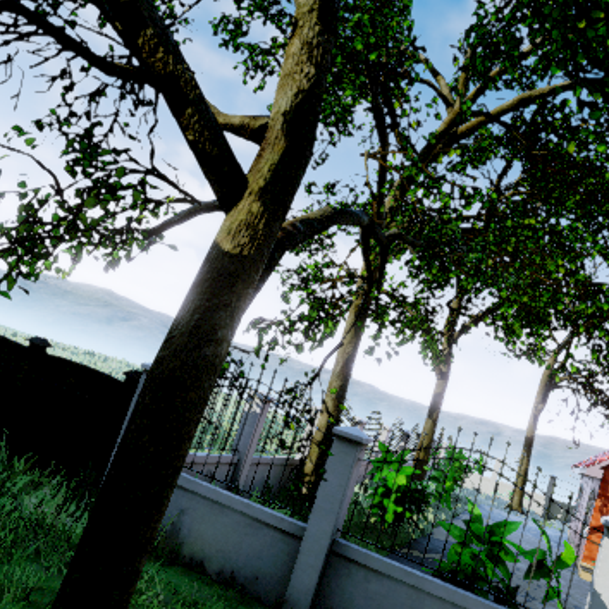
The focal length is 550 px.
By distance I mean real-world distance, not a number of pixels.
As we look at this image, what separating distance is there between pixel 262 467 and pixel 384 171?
22.8 ft

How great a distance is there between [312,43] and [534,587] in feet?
47.3

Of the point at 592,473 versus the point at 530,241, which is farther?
the point at 592,473

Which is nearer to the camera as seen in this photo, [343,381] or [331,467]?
[331,467]

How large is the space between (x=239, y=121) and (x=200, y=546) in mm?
6610

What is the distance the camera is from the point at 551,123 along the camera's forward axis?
16000 millimetres

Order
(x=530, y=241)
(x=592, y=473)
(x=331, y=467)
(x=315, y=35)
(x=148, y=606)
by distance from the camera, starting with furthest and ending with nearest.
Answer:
(x=592, y=473)
(x=530, y=241)
(x=331, y=467)
(x=148, y=606)
(x=315, y=35)

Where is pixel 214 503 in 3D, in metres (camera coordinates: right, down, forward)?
(-1.20, 2.75, 7.65)

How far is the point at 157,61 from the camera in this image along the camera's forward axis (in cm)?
217

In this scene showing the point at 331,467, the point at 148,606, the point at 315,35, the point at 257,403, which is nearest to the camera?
the point at 315,35

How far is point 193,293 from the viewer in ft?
6.88

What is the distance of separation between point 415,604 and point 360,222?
4918 millimetres

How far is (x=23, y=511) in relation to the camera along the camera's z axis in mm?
7157

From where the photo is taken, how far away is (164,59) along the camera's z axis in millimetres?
2164

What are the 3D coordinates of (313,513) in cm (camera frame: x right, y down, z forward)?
(15, 266, 692)

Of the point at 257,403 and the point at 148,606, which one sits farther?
the point at 257,403

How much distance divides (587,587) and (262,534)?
12.5 meters

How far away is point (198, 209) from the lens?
320 centimetres

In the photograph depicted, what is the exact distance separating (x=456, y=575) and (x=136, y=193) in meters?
6.16

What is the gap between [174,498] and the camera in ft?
26.0

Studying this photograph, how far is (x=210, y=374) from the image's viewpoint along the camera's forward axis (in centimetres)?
205

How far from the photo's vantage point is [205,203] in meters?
3.17

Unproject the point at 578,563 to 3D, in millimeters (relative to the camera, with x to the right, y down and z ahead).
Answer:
(9230, 8686, 17358)
